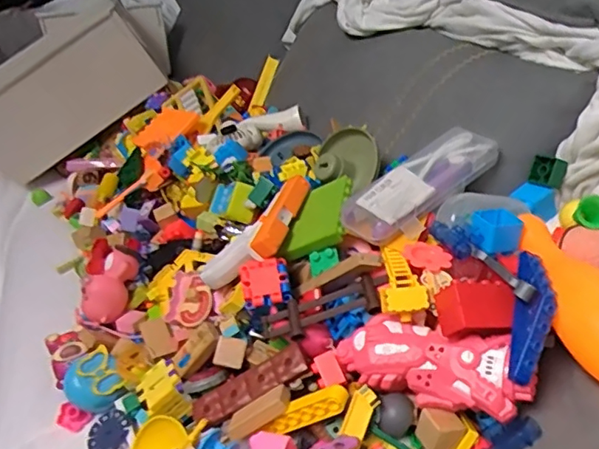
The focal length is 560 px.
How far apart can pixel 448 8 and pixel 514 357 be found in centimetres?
51.7

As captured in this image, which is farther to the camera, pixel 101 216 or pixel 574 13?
pixel 101 216

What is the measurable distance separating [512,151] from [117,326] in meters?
0.539

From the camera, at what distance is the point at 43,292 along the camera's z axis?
3.021 feet

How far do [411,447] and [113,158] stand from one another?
2.920 feet

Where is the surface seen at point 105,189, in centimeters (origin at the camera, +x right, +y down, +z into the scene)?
(-34.6, -6.3, 101.2)

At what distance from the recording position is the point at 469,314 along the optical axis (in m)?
0.451

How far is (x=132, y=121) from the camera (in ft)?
3.575

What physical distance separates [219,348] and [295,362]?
8.7cm

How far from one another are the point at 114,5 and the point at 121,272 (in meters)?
0.575

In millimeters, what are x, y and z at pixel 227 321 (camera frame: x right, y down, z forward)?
(-81, 109, 626)

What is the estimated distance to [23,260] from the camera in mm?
1027

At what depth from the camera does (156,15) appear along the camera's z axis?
131.9cm

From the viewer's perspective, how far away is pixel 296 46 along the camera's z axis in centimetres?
108.6

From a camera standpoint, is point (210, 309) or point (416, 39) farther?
point (416, 39)

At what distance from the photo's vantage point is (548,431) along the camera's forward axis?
44.4cm

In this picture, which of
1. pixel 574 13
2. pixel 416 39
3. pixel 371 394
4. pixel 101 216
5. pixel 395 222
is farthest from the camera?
pixel 101 216

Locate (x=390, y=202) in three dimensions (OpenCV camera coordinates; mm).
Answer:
(92, -22, 556)

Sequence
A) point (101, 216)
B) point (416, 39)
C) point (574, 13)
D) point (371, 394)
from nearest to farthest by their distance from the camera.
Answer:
1. point (371, 394)
2. point (574, 13)
3. point (416, 39)
4. point (101, 216)

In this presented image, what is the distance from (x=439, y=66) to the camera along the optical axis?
0.708m

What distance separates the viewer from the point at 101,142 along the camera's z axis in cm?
119.1

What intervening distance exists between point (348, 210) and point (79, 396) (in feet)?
1.271
